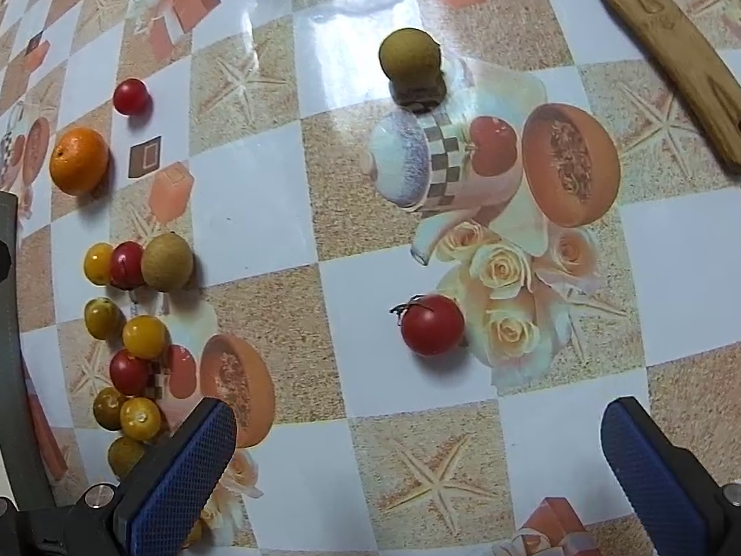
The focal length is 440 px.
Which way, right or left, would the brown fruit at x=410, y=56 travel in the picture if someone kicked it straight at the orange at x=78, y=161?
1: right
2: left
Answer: 2
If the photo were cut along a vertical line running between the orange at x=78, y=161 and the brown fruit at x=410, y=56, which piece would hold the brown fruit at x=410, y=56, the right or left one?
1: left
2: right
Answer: 2
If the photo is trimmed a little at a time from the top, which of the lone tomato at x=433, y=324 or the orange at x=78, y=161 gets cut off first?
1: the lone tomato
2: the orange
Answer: 2
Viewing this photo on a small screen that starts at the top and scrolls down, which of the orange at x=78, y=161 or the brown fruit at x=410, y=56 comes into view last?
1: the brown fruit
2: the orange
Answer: 2
